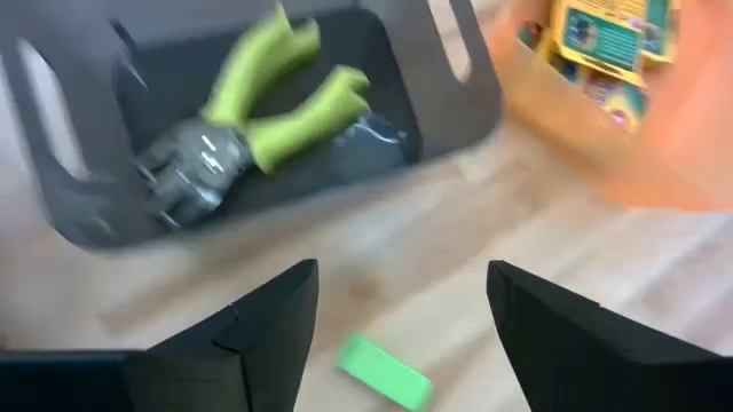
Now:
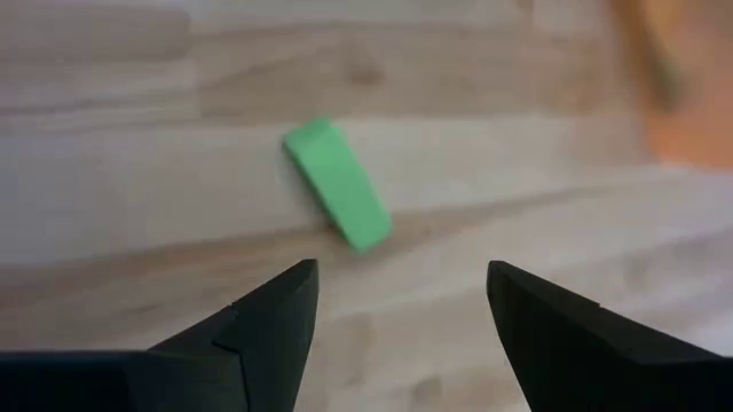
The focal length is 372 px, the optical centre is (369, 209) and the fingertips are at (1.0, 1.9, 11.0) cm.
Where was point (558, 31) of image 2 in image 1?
[487, 173]
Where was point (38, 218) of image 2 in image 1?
out of view
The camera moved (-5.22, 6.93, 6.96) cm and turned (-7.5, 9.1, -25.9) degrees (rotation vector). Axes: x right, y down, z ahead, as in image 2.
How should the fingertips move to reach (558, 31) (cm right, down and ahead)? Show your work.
Match in image 1: (487, 173)
Lens distortion: small
Without the rotation = (487, 173) rotated by (7.5, -9.1, 25.9) degrees = (442, 168)
Parallax in y = 168 - 31 = 137 px
Pixels from centre = 168 - 209 = -41 px
Depth = (focal length * move down - pixels from centre * move ahead) / parallax = (372 * 6.93 - (-41) * 6.96) / 137 = (2577.96 - (-285.36)) / 137 = 2863.32 / 137 = 20.9 cm
Right of the camera = (x - centre x) * depth / focal length = (558 - 369) * 20.9 / 372 = 10.6 cm
Down from the camera = (y - centre y) * depth / focal length = (31 - 209) * 20.9 / 372 = -10.0 cm
Offset = (right, down, depth) - fingertips = (10.6, -10.0, 20.9) - (1.0, 1.9, 11.0) = (9.6, -11.9, 9.9) cm
Between the fingers? no
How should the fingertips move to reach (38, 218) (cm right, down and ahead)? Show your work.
Match in image 1: out of view, so can't triangulate
Depth by eye ≈ 13.3 cm
Right of the camera ≈ -12.0 cm
Down from the camera ≈ 0.3 cm
Offset = (right, down, depth) - fingertips = (-12.0, 0.3, 13.3) - (1.0, 1.9, 11.0) = (-13.0, -1.6, 2.3) cm
Between the fingers? no
